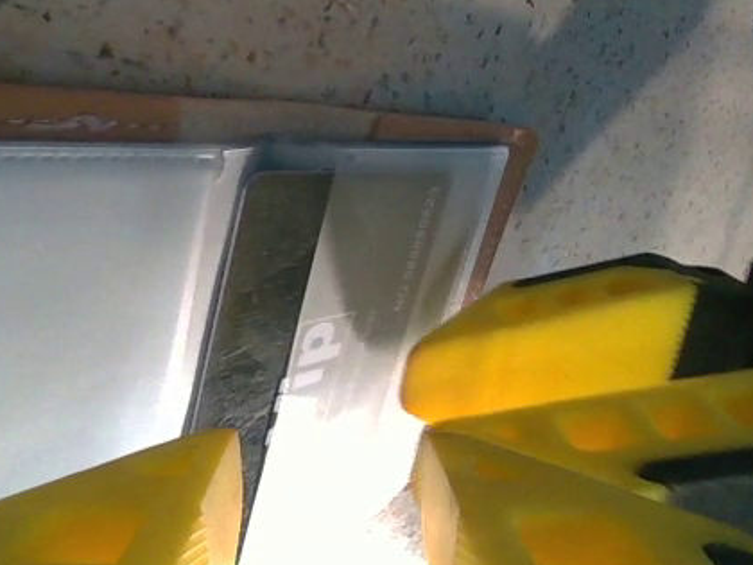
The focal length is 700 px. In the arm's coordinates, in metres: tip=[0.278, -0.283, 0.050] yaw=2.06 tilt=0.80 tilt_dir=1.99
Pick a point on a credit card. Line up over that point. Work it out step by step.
Credit card: pixel (280, 307)
Going straight down, the gripper lands at: (180, 347)
Offset right in the picture ≈ 0.022 m
Offset up in the picture ≈ -0.004 m
Picture right, in the arm's axes = (cos(yaw), sin(yaw)) = (cos(2.06), sin(2.06)) = (-0.470, 0.883)
Picture up, in the arm's axes = (-sin(yaw), cos(yaw)) = (-0.883, -0.470)
Move = offset right × picture right + offset up × picture up = 0.022 × (-0.470, 0.883) + (-0.004) × (-0.883, -0.470) = (-0.007, 0.021) m
Goal = tip + move = (0.278, -0.283) + (-0.007, 0.021) = (0.271, -0.262) m
Length of the move = √((-0.007)² + 0.021²) = 0.022 m
Lined up already (within 0.02 m)? 0.022 ≥ 0.02, so no
